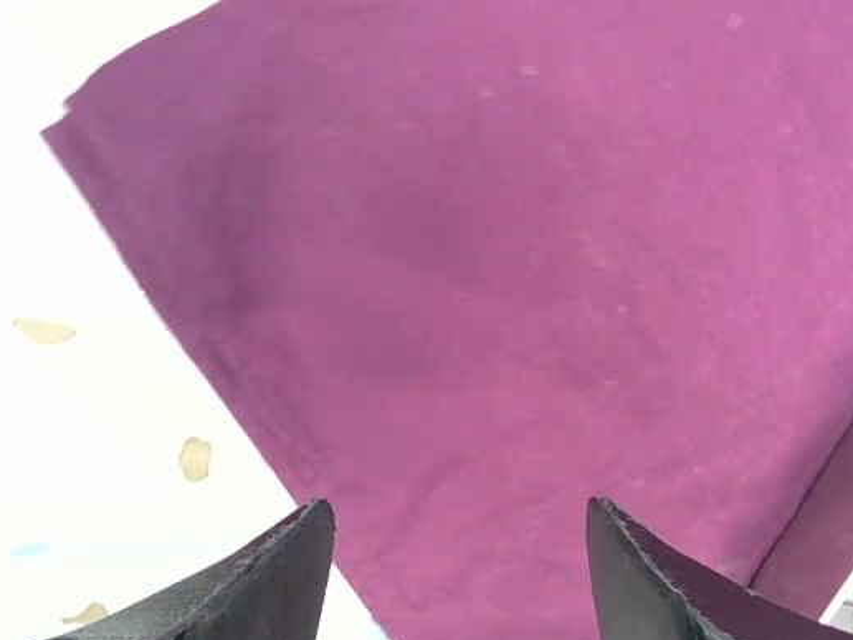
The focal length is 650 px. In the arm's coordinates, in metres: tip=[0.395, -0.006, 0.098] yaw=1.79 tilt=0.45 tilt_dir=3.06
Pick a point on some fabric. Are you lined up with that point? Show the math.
Fabric: pixel (506, 260)
Where the gripper would land: (435, 376)
Offset right in the image ≈ 0.024 m
Offset up in the image ≈ 0.040 m
Image right, in the arm's axes = (cos(yaw), sin(yaw)) = (cos(1.79), sin(1.79)) = (-0.217, 0.976)
Image up, in the arm's axes = (-sin(yaw), cos(yaw)) = (-0.976, -0.217)
Move = offset right * image right + offset up * image up = 0.024 * (-0.217, 0.976) + 0.040 * (-0.976, -0.217) = (-0.044, 0.015) m
Target = tip + move = (0.395, -0.006) + (-0.044, 0.015) = (0.351, 0.009) m
Distance to move = sqrt((-0.044)^2 + 0.015^2) = 0.046 m
Lined up (within 0.02 m)? 0.046 >= 0.02, so no
